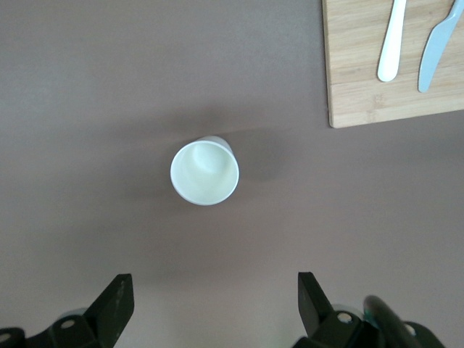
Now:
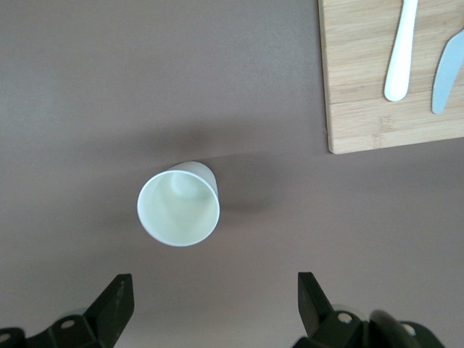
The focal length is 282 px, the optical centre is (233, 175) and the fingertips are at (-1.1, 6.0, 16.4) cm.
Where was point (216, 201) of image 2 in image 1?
[236, 168]
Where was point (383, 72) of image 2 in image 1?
[376, 56]
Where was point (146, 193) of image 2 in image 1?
[177, 160]
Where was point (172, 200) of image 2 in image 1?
[196, 169]
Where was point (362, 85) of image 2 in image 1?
[359, 67]
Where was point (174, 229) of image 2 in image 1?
[198, 192]
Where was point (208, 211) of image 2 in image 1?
[227, 177]
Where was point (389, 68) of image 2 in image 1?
[382, 53]
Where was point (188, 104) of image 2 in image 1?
[208, 86]
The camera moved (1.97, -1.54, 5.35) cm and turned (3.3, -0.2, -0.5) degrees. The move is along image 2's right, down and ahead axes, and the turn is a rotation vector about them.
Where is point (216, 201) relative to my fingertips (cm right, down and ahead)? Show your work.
Same point in image 1: (236, 168)
Lens distortion: small
Corrected for the turn = (236, 168) rotated by (-3.3, 0.2, 0.5) degrees = (237, 184)
Disparity in x = 237 - 216 = 21 px
Pixels from centre = 237 - 233 = 4 px
Depth = (focal length * move right - pixels from centre * move ahead) / disparity = (282 * 1.97 - 4 * 5.35) / 21 = (555.54 - 21.4) / 21 = 534.14 / 21 = 25.4 cm
Right of the camera = (x - centre x) * depth / focal length = (216 - 233) * 25.4 / 282 = -1.5 cm
Down from the camera = (y - centre y) * depth / focal length = (201 - 175) * 25.4 / 282 = 2.3 cm
From the fingertips = (right, down, depth) - fingertips = (-1.5, 2.3, 25.4) - (-1.1, 6.0, 16.4) = (-0.4, -3.7, 9.0) cm
Between the fingers? no
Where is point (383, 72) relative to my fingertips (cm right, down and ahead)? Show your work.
Same point in image 1: (376, 56)
Lens distortion: small
Corrected for the turn = (376, 56) rotated by (-3.3, 0.2, 0.5) degrees = (375, 76)
Disparity in x = 375 - 383 = -8 px, too small to triangulate
Depth by eye ≈ 28.6 cm
Right of the camera ≈ 15.4 cm
Down from the camera ≈ -10.5 cm
From the fingertips = (right, down, depth) - fingertips = (15.4, -10.5, 28.6) - (-1.1, 6.0, 16.4) = (16.5, -16.5, 12.2) cm
Between the fingers? no
